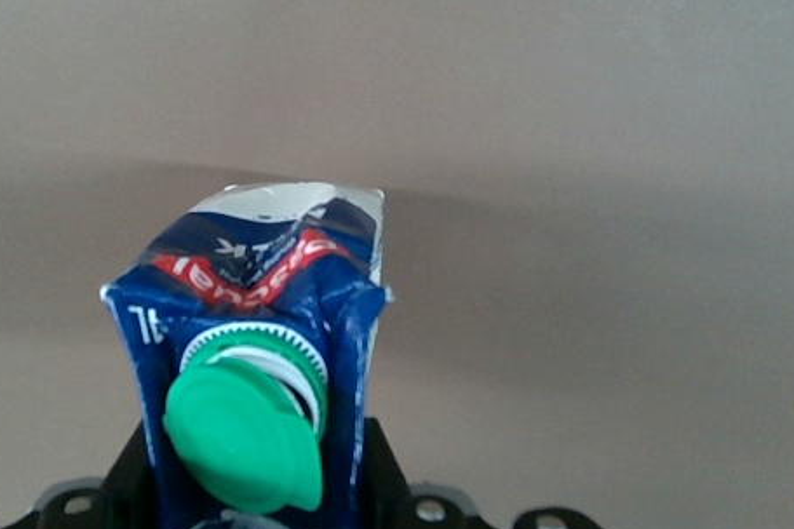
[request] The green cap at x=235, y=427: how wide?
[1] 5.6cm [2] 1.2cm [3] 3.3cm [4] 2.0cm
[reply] 3
